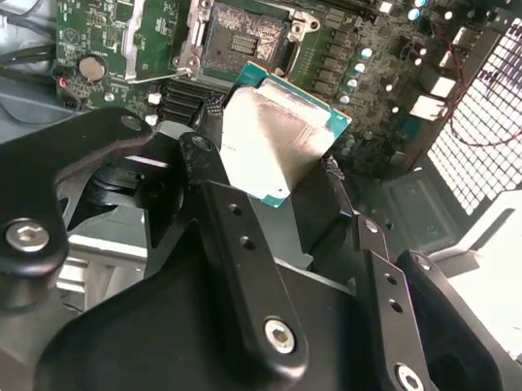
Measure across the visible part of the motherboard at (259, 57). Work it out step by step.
Real size ~ 30.1 cm
Edge pixels: (57, 57), (441, 57)
Size in the image = 441 - 57 = 384 px
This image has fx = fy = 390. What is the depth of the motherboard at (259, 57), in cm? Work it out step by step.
Depth = focal length * real size / size in the image = 390 * 30.1 / 384 = 30.6 cm
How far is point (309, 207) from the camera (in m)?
0.141
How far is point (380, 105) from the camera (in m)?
0.326
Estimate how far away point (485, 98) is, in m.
0.258
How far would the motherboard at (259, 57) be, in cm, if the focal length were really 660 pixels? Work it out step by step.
Depth = focal length * real size / size in the image = 660 * 30.1 / 384 = 51.7 cm
